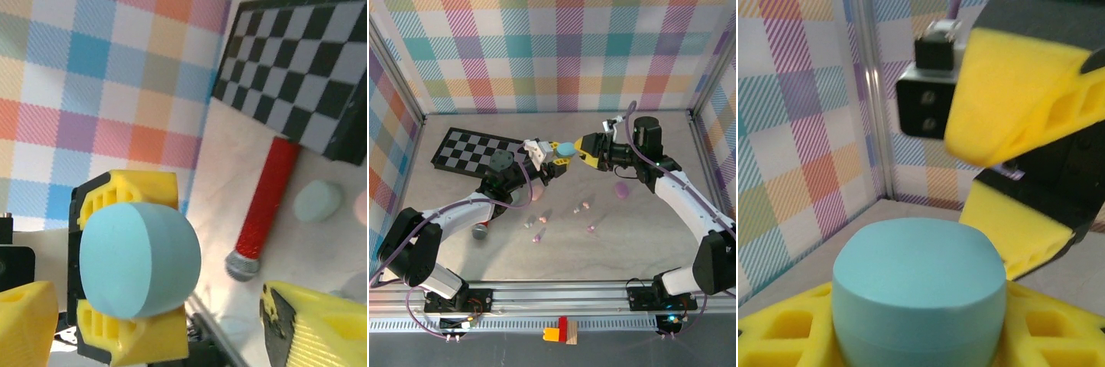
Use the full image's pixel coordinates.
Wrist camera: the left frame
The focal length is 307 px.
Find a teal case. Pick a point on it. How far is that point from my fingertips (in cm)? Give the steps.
Where the fingertips would meet: pixel (158, 296), depth: about 9.3 cm
Teal case: pixel (318, 200), depth: about 36.5 cm
Ahead = object depth - fingertip depth = 36.5 - 9.3 = 27.2 cm
Right of the fingertips: about 19.7 cm
Down from the fingertips: about -1.3 cm
Distance = sqrt(ahead^2 + right^2 + down^2) = sqrt(27.2^2 + 19.7^2 + (-1.3)^2) = 33.6 cm
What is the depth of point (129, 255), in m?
0.10
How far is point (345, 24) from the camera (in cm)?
34.0
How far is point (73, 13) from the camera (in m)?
0.67
